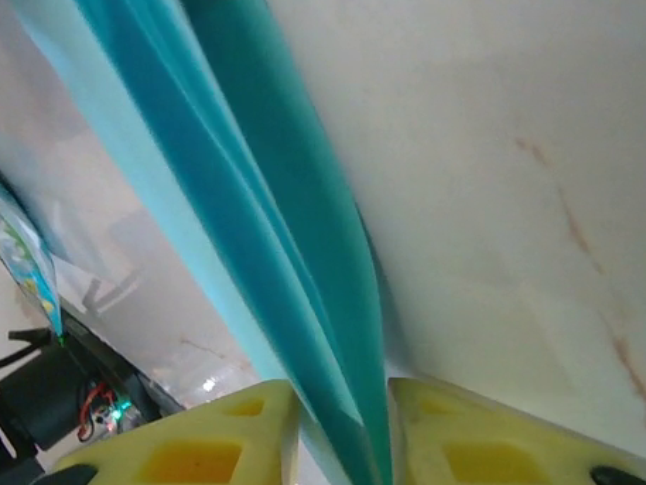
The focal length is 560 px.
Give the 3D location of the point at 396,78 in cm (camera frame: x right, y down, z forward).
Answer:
(0.8, -1.8, 5.9)

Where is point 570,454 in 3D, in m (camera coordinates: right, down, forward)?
(0.030, 0.025, 0.067)

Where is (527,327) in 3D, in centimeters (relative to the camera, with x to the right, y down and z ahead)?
(2.5, 1.0, 6.7)

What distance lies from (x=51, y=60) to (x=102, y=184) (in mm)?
45

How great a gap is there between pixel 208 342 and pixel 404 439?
118 mm

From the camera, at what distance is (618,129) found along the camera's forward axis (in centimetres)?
4.5

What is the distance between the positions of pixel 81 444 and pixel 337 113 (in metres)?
0.43

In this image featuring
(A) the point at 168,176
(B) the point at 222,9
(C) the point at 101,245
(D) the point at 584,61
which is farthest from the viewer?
(C) the point at 101,245

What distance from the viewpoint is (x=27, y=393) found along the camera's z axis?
0.39 m

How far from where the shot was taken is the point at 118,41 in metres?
0.07

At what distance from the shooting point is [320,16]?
0.204 ft

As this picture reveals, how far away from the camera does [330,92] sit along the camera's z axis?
0.07m

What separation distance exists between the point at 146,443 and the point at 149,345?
20.2 cm

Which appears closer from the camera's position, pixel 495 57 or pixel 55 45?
pixel 495 57

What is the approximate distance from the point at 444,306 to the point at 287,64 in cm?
3.9

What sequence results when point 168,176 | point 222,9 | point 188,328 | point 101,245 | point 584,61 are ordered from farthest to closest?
point 101,245 → point 188,328 → point 168,176 → point 222,9 → point 584,61

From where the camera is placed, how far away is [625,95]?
0.04m

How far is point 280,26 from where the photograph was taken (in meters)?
0.07

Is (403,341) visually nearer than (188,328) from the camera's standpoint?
Yes

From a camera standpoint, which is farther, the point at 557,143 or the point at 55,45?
the point at 55,45

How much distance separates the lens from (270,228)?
0.08 m

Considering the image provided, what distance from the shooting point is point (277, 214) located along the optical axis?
7.9 centimetres

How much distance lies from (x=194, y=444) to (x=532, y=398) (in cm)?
4.5
